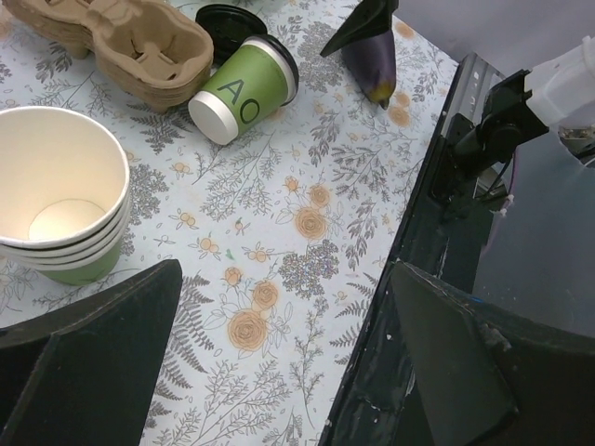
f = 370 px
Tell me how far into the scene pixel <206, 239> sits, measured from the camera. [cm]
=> Somewhere near 38.7 cm.
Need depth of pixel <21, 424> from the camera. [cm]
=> It's roughly 6.5 cm from the lens.
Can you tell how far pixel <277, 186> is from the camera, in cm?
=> It's 44.4 cm away.
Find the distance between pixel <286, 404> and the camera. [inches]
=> That's 13.9 in.
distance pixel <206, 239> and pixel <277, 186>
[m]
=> It comes to 0.111 m.
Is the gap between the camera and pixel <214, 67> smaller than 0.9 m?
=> Yes.
